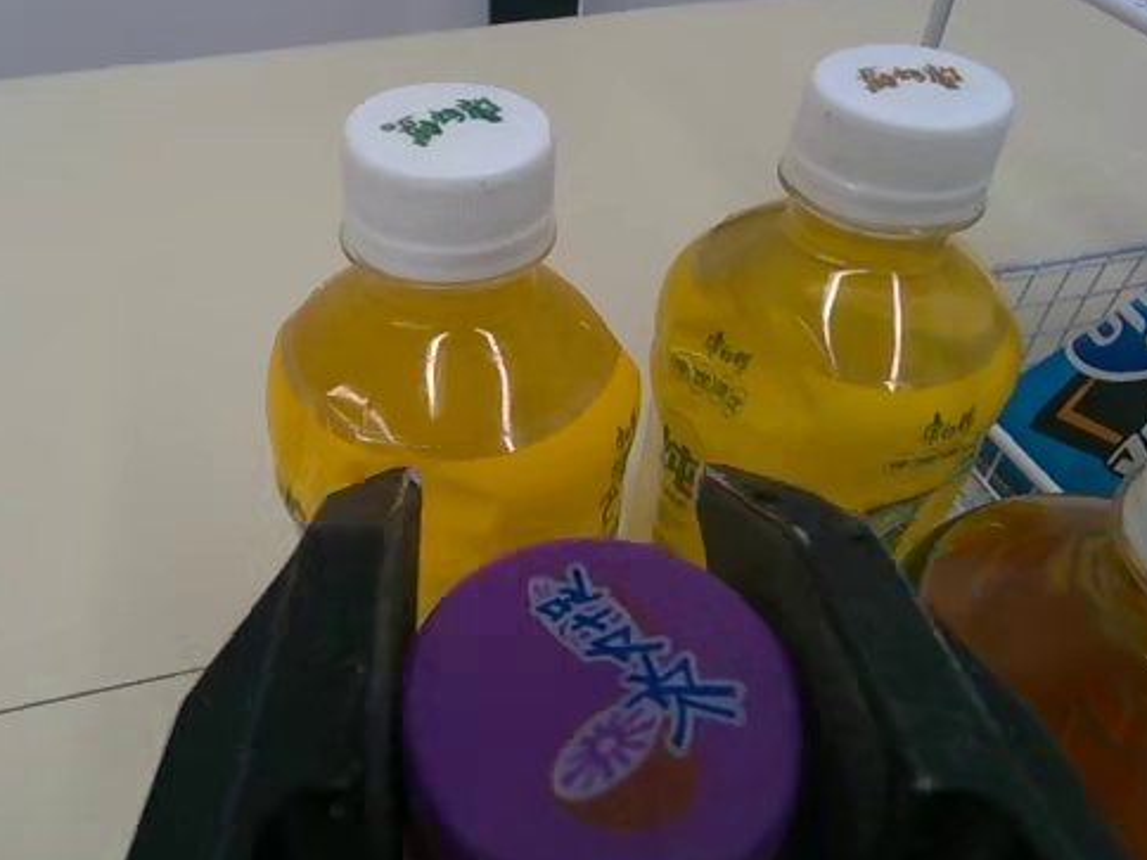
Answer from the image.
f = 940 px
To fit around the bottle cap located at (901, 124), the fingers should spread 2.8 centimeters.
